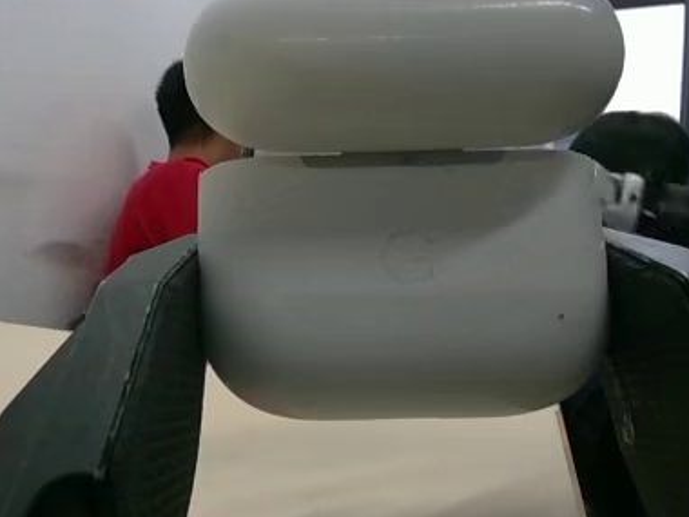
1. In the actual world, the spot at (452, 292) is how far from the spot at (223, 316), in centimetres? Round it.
about 3cm
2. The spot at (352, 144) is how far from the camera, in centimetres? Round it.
about 9cm
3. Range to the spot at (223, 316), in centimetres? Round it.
about 9cm
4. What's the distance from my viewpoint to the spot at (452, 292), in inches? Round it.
about 3in
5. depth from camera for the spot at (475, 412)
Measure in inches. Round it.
about 4in
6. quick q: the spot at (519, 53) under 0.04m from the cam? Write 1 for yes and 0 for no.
0
